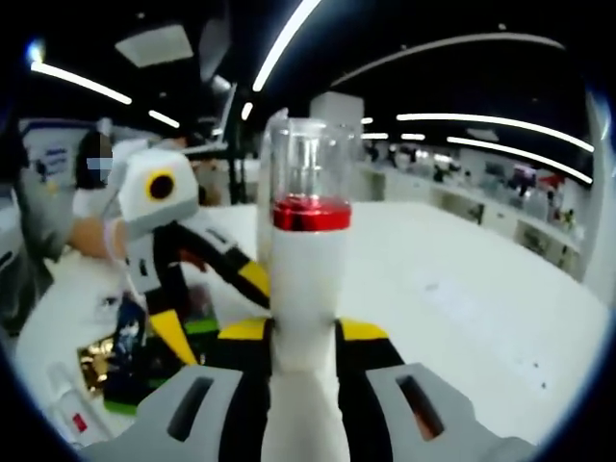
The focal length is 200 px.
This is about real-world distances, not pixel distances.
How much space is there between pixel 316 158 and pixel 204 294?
8.26 inches

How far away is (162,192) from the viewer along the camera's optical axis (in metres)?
0.141

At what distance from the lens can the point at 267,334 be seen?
0.088 m

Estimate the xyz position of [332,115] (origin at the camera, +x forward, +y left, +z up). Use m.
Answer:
(4.015, -0.602, 2.615)

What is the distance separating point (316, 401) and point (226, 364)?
9.4 centimetres

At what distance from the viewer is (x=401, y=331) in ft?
0.570

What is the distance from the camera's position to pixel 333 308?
0.102 m

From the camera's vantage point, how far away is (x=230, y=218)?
0.485 m

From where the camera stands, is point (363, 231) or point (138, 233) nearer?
point (138, 233)

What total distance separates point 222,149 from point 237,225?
41.2 centimetres

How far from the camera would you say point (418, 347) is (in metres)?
0.151

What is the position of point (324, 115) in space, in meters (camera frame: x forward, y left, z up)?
(4.035, -0.430, 2.591)

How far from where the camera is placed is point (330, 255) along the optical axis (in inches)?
3.62

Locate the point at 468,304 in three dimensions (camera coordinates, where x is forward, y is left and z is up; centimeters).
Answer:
(19.9, -22.1, -9.9)

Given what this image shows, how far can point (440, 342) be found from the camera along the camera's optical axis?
0.152m

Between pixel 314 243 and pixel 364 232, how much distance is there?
37.0cm

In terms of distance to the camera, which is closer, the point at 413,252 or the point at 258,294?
the point at 258,294

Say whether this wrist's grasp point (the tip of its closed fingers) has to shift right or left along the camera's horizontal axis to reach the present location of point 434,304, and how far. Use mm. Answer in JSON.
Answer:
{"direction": "right", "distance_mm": 151}

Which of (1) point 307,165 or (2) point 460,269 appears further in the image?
(2) point 460,269

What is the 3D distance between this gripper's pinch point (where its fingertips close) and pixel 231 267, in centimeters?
8.7

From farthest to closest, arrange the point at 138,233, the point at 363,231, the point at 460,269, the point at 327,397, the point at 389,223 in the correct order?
1. the point at 389,223
2. the point at 363,231
3. the point at 460,269
4. the point at 138,233
5. the point at 327,397

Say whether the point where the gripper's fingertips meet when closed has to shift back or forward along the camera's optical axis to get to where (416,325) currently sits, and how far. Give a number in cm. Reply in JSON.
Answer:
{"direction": "forward", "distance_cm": 5.2}

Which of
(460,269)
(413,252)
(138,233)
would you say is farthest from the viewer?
(413,252)

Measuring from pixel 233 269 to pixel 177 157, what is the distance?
111mm

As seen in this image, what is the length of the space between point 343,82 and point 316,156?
186.42 inches

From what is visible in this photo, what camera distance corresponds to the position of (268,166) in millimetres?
172

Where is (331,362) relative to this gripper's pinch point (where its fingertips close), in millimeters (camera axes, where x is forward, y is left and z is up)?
(17, -10, -54)
